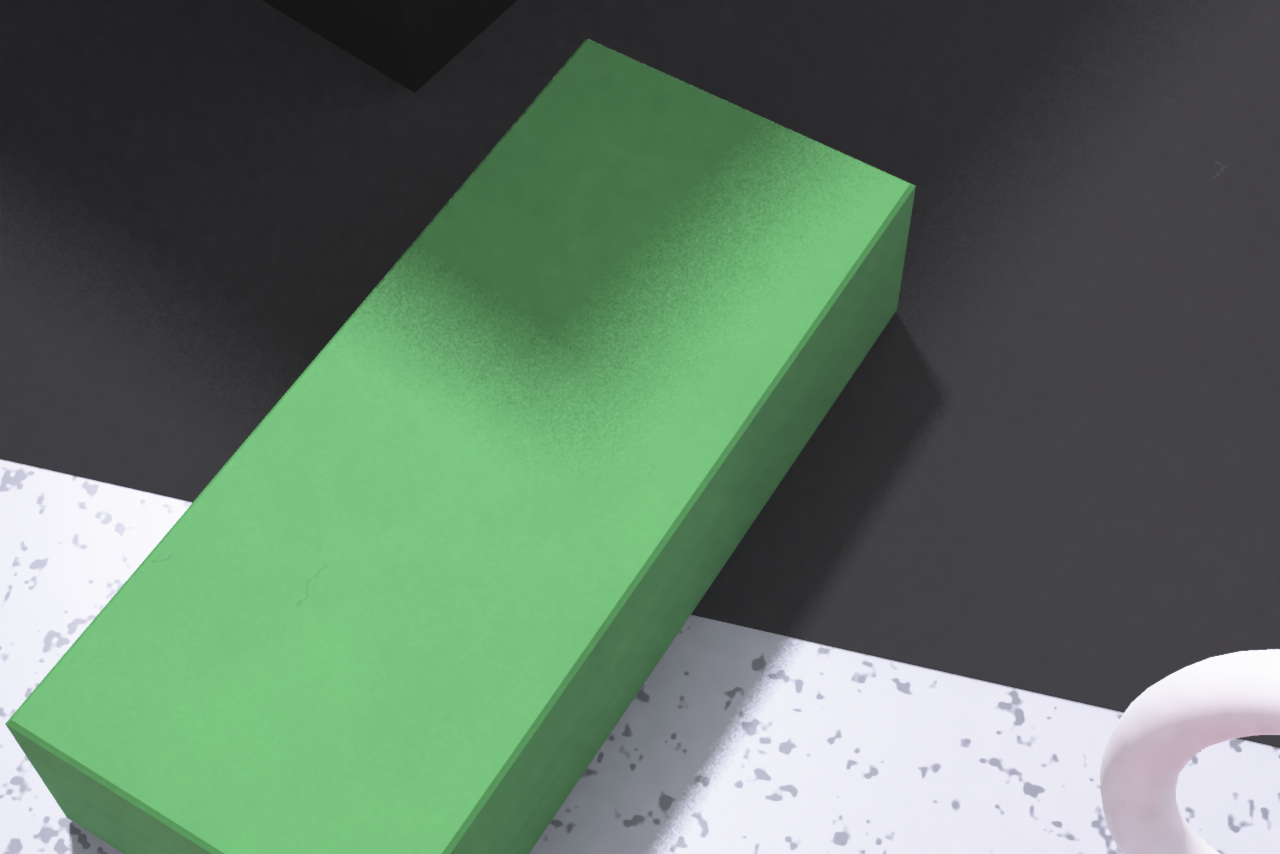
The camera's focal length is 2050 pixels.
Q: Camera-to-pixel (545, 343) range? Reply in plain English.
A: Depth: 0.329m.
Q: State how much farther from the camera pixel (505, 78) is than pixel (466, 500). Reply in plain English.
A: 0.096m farther.
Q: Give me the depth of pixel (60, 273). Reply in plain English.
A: Roughly 0.385m.
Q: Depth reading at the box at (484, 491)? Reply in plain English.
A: Roughly 0.314m from the viewpoint.
